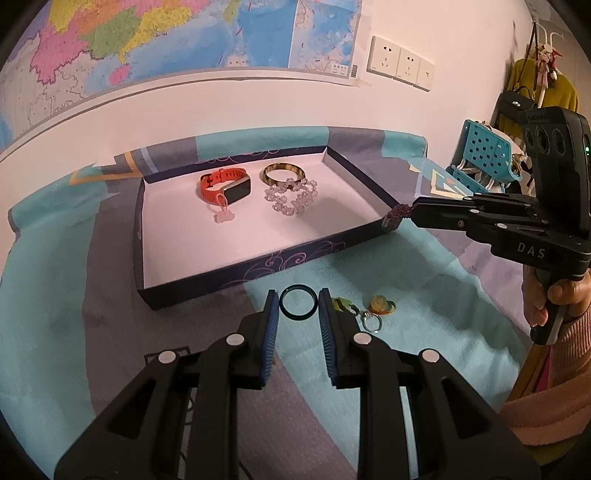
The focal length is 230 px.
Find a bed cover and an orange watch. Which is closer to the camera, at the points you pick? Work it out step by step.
Bed cover: pixel (446, 300), depth ≈ 20.2 cm
Orange watch: pixel (239, 189), depth ≈ 26.2 cm
Compare the depths: 20.2 < 26.2
Closer to the camera: bed cover
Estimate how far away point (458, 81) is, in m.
0.467
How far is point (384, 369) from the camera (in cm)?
6.1
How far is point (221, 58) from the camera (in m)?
0.250
